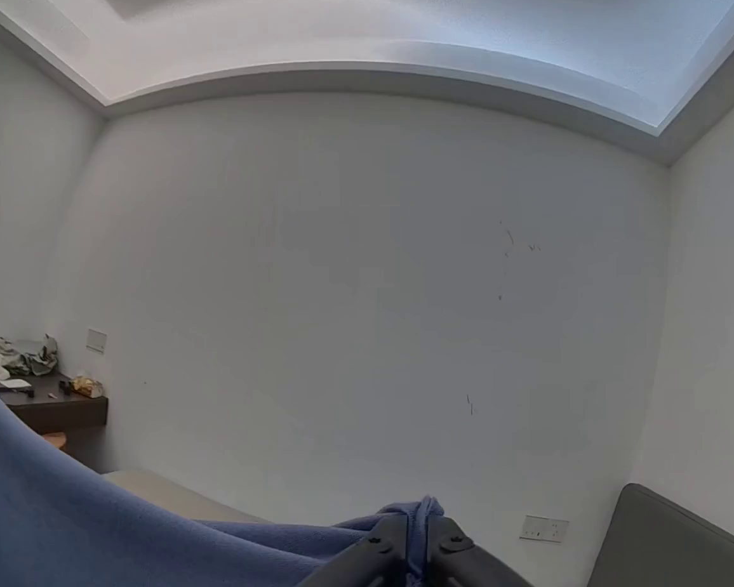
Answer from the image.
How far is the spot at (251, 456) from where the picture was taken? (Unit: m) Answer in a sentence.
Looking through the camera, the spot at (251, 456) is about 1.25 m away.

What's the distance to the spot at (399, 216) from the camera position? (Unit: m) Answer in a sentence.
The distance from the camera to the spot at (399, 216) is 1.34 m.

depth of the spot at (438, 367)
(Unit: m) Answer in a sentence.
In this image, the depth of the spot at (438, 367) is roughly 1.19 m.

